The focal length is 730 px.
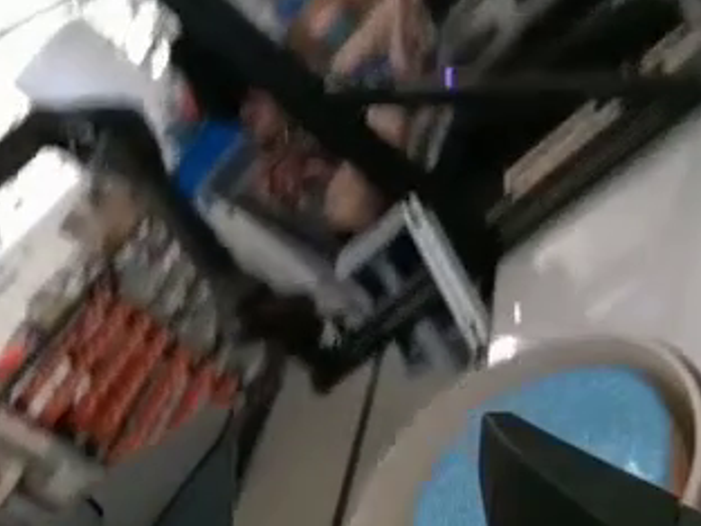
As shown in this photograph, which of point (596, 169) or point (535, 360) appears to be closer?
point (535, 360)

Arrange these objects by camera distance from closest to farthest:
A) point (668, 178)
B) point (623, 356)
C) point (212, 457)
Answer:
point (212, 457) → point (623, 356) → point (668, 178)

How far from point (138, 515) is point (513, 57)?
0.976 metres

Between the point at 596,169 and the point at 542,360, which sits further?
the point at 596,169

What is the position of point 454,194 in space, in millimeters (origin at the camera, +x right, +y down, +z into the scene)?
(93, -61, 676)

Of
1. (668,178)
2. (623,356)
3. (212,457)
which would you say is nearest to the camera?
(212,457)

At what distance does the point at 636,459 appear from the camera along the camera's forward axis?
262mm

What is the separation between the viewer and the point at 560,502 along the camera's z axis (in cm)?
7.8

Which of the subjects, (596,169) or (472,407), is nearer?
(472,407)

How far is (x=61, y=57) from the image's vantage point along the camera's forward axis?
123.42 inches

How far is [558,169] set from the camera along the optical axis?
0.670 m

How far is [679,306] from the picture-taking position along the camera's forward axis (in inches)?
17.38

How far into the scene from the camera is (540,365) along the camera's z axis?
1.081ft

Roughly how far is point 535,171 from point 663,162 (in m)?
0.139

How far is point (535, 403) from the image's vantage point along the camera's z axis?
32.4 cm

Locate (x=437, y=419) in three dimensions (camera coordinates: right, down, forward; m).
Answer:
(0.042, 0.078, 0.359)

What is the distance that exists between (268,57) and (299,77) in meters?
0.031

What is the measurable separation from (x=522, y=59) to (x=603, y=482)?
0.959 metres

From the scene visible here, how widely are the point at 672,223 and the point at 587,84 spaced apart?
0.478ft

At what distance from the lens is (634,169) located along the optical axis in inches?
23.81

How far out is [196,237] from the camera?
796 mm

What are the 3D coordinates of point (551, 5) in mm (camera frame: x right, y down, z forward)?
(248, -320, 951)

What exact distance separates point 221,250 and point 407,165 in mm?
248
